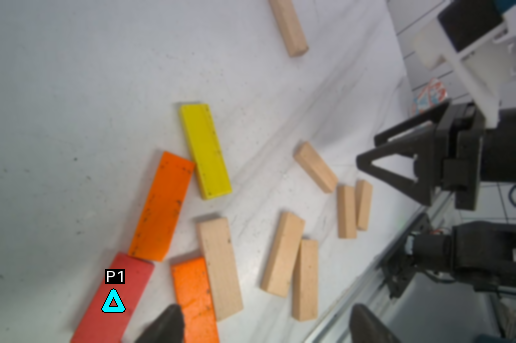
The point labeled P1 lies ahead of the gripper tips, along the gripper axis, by 4.8 centimeters.
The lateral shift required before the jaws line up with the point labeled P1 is 11.2 centimeters to the left.
